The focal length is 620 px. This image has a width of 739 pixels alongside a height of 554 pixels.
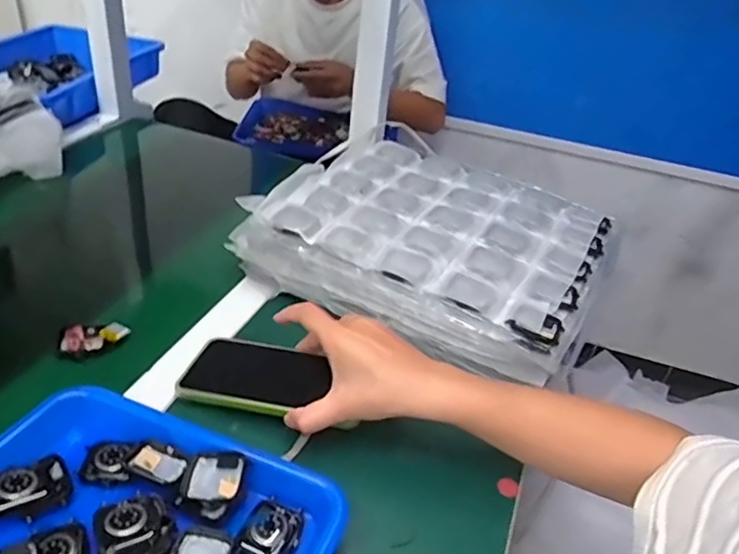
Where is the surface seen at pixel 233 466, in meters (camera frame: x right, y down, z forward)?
(-0.096, 0.133, 0.434)

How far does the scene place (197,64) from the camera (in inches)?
55.73

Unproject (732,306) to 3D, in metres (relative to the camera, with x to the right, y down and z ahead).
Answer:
(0.766, 0.063, 1.300)

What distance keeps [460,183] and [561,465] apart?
365mm

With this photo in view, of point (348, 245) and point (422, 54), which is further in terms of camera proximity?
point (422, 54)

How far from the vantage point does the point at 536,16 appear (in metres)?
0.965

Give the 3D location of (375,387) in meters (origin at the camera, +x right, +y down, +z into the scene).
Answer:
(0.005, 0.083, 0.460)

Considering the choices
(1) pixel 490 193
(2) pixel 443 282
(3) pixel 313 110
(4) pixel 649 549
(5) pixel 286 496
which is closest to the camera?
(4) pixel 649 549

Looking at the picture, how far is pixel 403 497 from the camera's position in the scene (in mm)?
479

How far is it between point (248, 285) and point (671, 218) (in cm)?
93.8

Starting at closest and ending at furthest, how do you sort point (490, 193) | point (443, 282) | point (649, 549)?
point (649, 549) < point (443, 282) < point (490, 193)

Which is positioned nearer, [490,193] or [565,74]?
[490,193]

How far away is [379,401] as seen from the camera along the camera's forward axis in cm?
46.0

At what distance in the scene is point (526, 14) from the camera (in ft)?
3.187

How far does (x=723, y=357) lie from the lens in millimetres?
1375

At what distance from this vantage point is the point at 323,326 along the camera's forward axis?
476mm

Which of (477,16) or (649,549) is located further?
(477,16)

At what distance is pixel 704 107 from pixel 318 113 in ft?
2.254

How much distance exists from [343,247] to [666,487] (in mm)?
333

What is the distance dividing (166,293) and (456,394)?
75.6 cm

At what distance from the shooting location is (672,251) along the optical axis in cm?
127.8

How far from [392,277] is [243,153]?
55.9cm

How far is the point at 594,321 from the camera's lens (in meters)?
1.442
